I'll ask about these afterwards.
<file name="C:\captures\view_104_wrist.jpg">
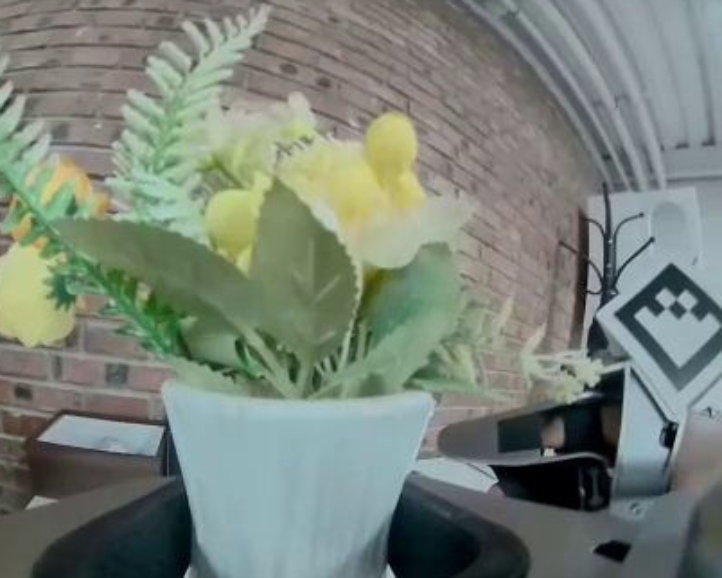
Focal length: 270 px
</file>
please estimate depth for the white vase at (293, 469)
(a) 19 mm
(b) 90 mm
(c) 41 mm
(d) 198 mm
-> (c)
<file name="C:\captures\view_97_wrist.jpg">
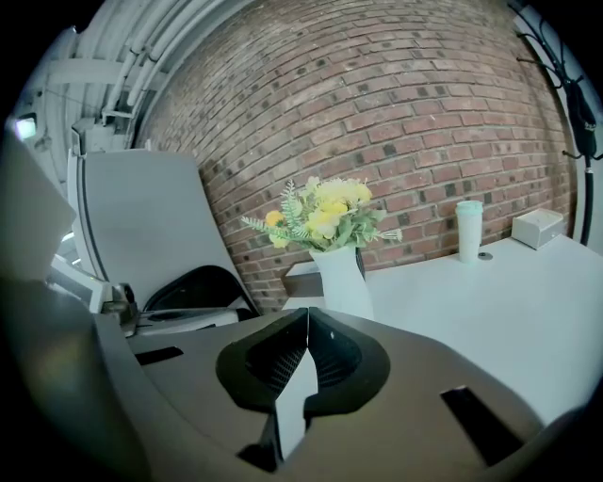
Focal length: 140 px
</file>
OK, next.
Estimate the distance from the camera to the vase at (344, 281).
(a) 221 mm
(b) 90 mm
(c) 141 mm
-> (a)
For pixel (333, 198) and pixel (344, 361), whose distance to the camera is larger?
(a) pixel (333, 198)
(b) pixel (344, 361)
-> (a)
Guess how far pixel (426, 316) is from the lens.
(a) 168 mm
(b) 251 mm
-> (b)
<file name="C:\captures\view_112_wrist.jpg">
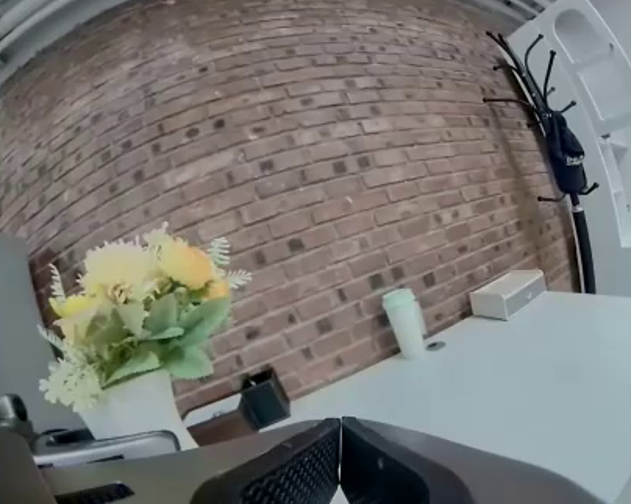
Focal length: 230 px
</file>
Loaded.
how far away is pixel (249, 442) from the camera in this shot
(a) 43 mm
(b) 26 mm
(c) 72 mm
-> (c)
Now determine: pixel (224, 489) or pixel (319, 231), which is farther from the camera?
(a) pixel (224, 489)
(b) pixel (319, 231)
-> (b)
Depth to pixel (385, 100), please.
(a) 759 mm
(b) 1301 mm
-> (a)
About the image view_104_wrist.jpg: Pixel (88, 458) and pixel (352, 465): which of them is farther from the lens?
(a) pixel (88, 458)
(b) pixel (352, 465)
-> (a)
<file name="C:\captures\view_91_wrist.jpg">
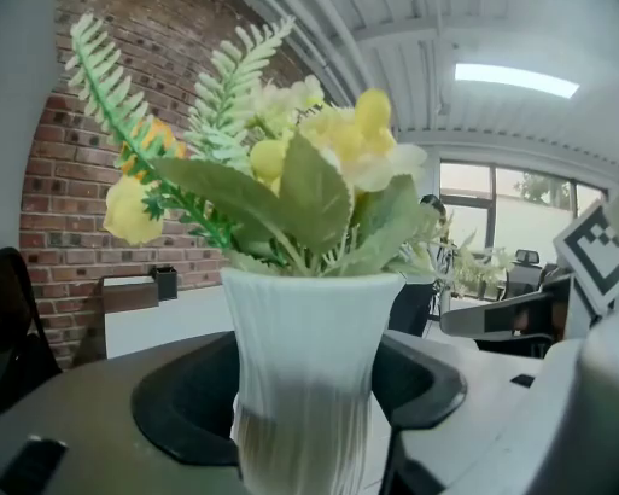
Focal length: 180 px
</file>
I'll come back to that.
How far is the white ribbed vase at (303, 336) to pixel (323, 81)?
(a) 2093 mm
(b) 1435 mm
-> (a)
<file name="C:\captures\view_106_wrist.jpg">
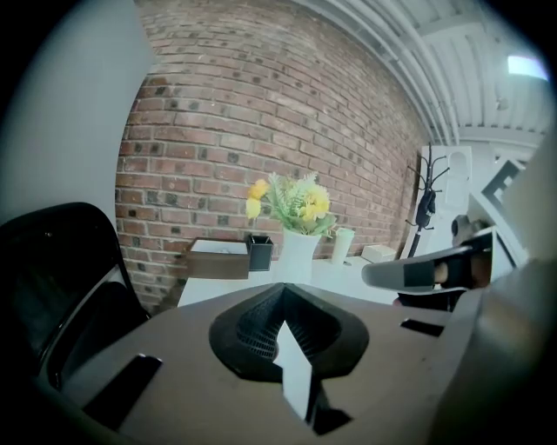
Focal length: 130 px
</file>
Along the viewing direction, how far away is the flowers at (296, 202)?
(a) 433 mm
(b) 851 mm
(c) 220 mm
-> (c)
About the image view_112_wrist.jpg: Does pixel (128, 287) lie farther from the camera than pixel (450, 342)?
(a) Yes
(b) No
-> (b)
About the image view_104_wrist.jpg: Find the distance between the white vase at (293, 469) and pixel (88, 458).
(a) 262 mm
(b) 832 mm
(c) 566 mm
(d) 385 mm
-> (d)
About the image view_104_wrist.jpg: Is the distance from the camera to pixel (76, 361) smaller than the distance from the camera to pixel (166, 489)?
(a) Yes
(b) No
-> (b)
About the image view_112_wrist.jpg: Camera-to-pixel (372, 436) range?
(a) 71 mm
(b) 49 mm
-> (a)
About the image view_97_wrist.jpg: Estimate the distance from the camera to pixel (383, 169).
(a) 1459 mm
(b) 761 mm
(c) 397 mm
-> (c)
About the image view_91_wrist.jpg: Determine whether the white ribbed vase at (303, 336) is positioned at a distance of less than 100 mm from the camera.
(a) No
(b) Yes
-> (b)
